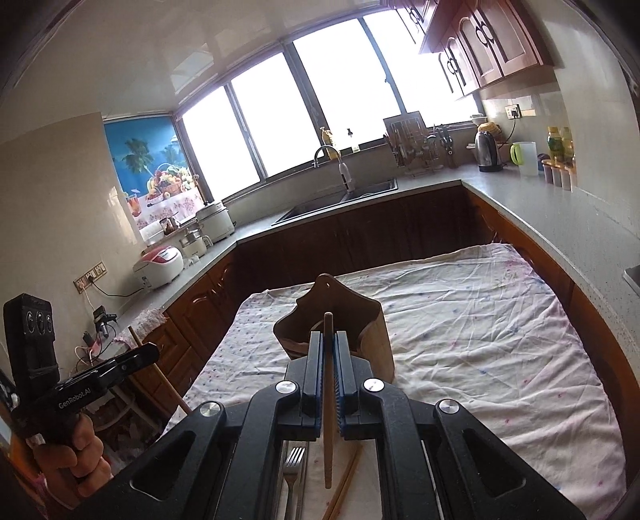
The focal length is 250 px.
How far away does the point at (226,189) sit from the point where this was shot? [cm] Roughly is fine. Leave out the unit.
223

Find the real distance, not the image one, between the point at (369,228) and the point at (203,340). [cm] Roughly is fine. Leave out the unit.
109

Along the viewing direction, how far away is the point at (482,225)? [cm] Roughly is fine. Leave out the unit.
91

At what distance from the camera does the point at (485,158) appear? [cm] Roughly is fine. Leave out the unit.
101

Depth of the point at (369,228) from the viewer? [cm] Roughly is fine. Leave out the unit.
131

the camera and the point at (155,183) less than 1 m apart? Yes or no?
No

